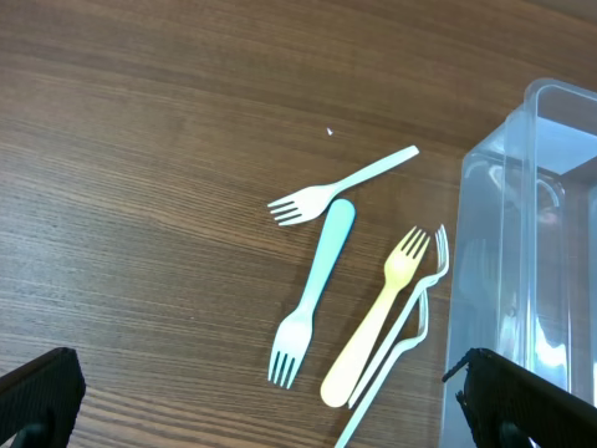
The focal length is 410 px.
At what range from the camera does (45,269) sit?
0.279 m

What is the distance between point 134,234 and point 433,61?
13.60 inches

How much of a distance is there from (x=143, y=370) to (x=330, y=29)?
1.177ft

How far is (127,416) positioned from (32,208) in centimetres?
16.7

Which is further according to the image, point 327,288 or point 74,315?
point 327,288

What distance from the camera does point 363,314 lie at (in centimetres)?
32.5

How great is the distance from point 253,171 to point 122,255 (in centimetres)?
12.5

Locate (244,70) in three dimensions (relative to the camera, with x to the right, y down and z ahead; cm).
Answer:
(-5.1, -14.3, 37.3)

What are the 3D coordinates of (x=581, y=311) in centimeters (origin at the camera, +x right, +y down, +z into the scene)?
(25.3, 7.9, 37.4)

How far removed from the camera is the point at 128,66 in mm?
346

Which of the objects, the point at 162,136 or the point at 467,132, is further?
the point at 467,132

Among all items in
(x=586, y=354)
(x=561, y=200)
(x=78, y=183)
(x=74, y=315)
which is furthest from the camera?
(x=561, y=200)

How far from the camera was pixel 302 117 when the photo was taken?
37.1 centimetres

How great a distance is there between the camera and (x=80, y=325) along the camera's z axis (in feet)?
0.897

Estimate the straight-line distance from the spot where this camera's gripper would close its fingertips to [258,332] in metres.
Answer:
0.213

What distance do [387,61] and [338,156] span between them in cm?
12.7

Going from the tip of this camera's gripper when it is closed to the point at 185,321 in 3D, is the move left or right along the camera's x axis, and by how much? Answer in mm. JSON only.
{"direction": "left", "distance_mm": 76}

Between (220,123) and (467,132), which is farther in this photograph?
(467,132)

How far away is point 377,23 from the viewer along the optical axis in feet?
1.410

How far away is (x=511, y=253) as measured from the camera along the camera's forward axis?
0.944ft

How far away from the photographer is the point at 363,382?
0.305 m

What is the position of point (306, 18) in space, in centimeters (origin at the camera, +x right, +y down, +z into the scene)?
(0.8, -20.9, 41.0)

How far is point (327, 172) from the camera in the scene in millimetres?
359

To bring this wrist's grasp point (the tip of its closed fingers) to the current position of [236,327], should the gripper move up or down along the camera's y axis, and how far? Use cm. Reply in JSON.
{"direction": "down", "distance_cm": 4.3}

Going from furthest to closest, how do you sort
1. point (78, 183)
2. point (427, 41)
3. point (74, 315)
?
point (427, 41) → point (78, 183) → point (74, 315)

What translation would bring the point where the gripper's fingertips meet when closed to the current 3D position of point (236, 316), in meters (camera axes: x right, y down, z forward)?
(-0.040, 0.036, 0.206)

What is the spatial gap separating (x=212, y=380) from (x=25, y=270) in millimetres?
155
